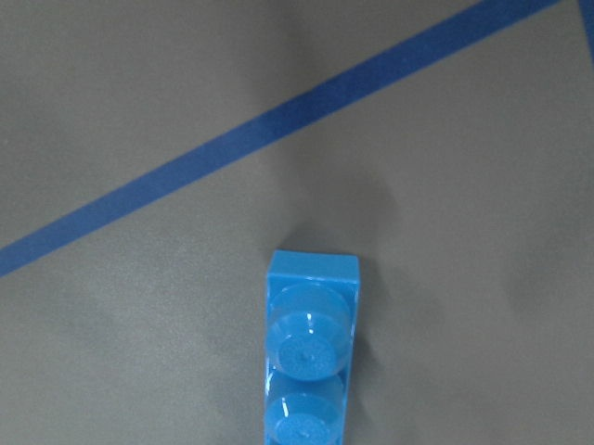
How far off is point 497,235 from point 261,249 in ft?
0.28

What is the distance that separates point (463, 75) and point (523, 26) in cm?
2.1

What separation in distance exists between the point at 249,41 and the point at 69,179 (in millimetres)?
83

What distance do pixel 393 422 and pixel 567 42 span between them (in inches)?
6.36

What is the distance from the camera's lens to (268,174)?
0.495 ft

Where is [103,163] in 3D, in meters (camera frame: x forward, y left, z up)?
(0.154, 0.069, 0.022)

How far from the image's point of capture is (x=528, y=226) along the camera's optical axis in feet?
0.49

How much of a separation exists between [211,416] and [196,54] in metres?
0.16

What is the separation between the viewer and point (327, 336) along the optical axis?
5.00 inches

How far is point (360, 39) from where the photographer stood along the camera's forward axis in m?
0.13

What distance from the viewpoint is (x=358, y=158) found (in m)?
0.15

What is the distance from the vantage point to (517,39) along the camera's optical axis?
0.13 meters

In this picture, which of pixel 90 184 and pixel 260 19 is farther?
pixel 90 184

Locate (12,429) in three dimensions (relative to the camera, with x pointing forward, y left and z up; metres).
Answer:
(0.216, 0.144, -0.103)

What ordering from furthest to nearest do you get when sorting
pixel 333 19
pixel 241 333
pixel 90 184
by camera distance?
1. pixel 241 333
2. pixel 90 184
3. pixel 333 19

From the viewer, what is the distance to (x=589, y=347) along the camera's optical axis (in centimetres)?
16.9

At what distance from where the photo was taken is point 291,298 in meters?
0.14

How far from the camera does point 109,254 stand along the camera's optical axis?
169 millimetres

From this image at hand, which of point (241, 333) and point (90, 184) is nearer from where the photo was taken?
point (90, 184)

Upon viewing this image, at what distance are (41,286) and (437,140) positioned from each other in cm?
16.5

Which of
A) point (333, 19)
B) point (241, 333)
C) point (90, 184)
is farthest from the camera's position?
point (241, 333)

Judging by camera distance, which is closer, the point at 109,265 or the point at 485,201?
the point at 485,201

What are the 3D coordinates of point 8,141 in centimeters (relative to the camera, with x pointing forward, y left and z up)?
(15.3, 10.2, 3.0)
